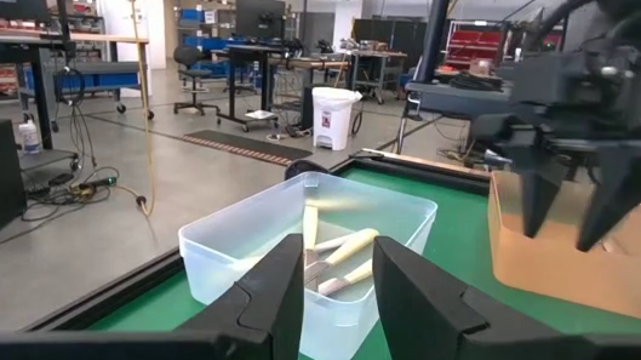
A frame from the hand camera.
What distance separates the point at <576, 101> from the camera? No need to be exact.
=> Roughly 28 centimetres.
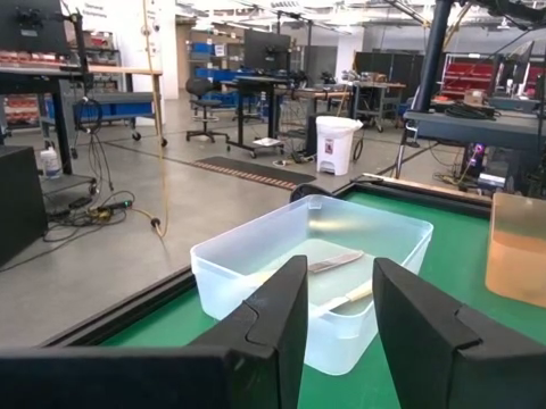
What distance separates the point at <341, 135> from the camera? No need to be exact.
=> Roughly 380 centimetres.
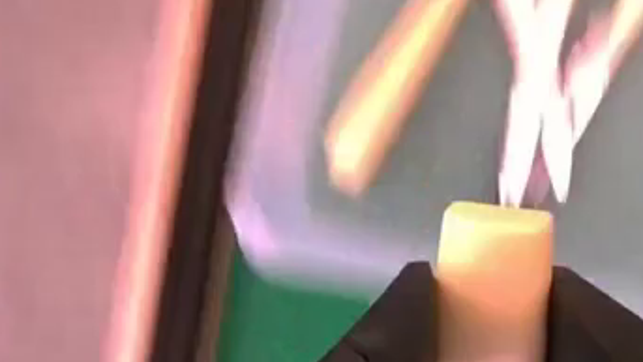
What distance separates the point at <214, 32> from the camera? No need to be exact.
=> Roughly 29 centimetres.
